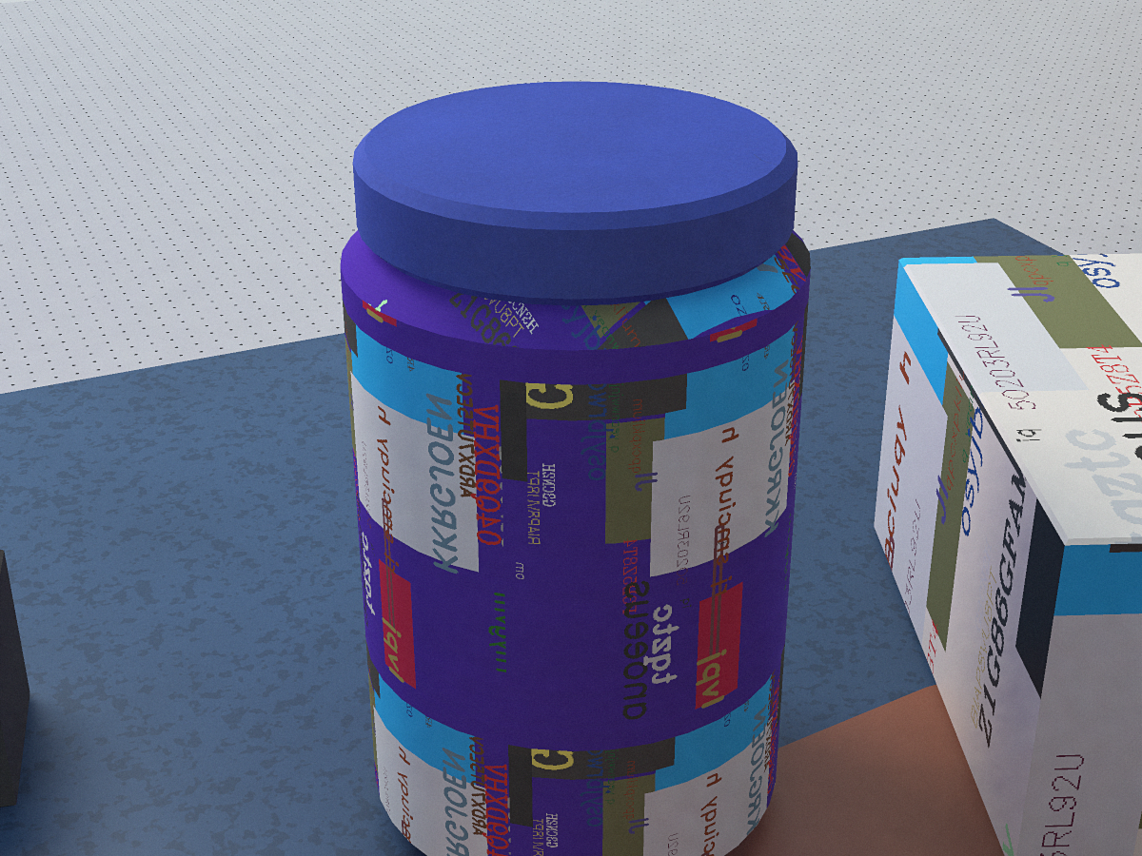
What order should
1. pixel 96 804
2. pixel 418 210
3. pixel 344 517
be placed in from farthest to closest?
pixel 344 517 → pixel 96 804 → pixel 418 210

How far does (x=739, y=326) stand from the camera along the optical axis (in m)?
0.263

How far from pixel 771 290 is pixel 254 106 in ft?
11.128

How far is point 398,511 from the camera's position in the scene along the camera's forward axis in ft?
0.929

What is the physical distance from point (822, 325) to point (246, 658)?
0.788 feet

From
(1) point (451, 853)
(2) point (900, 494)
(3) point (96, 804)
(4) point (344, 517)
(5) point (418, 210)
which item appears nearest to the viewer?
(5) point (418, 210)

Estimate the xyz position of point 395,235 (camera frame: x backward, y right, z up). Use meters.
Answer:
(-0.264, -0.027, 0.030)

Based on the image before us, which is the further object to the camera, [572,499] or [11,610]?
[11,610]

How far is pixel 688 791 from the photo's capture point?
0.301m

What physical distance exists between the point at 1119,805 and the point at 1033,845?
17mm

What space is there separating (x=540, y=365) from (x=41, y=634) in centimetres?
18.7

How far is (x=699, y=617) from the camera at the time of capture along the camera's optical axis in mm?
284

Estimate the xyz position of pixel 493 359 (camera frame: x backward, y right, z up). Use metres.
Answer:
(-0.258, -0.012, 0.010)

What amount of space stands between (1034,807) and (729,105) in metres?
0.139

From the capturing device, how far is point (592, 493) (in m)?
0.267

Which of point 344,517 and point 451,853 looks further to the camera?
point 344,517

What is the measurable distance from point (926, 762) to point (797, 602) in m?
0.063

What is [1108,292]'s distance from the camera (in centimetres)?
37.8

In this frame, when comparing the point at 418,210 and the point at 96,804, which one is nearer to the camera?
the point at 418,210

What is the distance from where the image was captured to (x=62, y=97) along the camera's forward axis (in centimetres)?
358.4

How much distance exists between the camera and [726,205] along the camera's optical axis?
0.257 metres

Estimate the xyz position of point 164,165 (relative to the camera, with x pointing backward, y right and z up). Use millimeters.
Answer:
(-3189, -766, 496)

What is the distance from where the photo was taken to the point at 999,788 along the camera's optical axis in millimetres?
325
